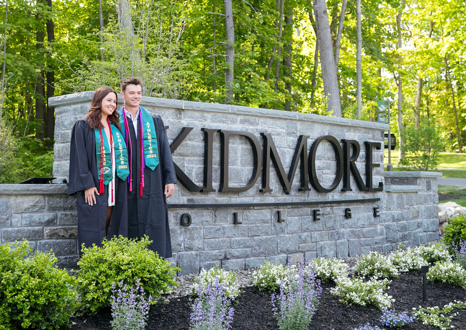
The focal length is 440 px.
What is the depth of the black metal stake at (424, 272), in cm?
447.3
